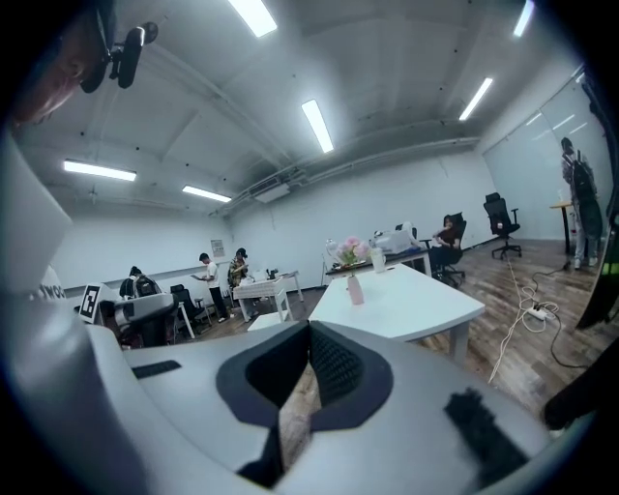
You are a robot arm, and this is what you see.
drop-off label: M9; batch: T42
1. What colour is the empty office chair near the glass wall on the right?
Black
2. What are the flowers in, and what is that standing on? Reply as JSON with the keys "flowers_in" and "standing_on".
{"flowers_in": "vase", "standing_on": "table"}
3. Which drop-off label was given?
M9
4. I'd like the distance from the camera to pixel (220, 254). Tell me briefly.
The camera is 4.33 m from pixel (220, 254).
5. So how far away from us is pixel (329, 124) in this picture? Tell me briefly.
Approximately 2.69 m.
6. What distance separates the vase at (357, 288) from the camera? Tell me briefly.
0.60 m from the camera.
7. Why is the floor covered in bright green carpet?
It isn't; the floor looks like brownish-grey wood.
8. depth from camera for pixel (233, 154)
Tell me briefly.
2.60 m or so.
